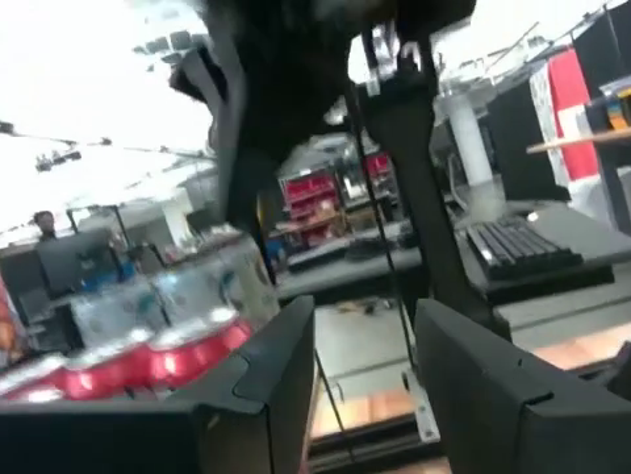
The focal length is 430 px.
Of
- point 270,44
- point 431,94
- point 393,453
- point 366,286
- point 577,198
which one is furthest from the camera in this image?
point 577,198

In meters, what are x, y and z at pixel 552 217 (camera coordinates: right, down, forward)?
(0.609, -0.049, 1.070)

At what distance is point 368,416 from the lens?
577 millimetres

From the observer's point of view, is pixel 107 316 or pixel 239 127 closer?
pixel 239 127

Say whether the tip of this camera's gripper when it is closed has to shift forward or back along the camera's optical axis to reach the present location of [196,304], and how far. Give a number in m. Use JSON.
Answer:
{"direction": "forward", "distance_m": 0.186}

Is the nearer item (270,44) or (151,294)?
(270,44)

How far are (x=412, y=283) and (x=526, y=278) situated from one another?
213 mm

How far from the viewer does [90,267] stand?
139.81 inches

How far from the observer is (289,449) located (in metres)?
0.07

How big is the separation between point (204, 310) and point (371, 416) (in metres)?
0.37

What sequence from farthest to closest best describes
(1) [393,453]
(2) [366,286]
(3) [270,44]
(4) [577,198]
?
(4) [577,198], (2) [366,286], (1) [393,453], (3) [270,44]

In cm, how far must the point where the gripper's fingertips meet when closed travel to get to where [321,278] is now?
82.3

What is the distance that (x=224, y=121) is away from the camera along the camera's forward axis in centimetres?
19.0

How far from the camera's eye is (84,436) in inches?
1.38

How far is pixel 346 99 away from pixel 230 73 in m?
0.05

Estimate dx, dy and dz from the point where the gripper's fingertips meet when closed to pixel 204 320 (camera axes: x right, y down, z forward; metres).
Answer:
(-0.081, 0.031, 0.152)

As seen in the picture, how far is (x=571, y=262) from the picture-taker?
73.3cm

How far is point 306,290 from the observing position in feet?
3.00

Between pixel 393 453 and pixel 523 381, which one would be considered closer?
pixel 523 381

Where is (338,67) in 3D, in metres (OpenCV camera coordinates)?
(0.009, -0.068, 0.173)

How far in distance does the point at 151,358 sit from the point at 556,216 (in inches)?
42.72

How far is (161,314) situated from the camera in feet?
1.04

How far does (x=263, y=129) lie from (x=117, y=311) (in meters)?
0.20

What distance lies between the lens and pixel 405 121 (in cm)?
42.0

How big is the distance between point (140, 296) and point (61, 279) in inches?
145.53

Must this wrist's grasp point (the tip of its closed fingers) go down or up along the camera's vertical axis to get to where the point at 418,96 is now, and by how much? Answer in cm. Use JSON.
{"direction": "up", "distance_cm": 15.6}

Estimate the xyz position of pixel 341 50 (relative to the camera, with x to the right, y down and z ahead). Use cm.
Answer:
(1.0, -7.5, 17.2)
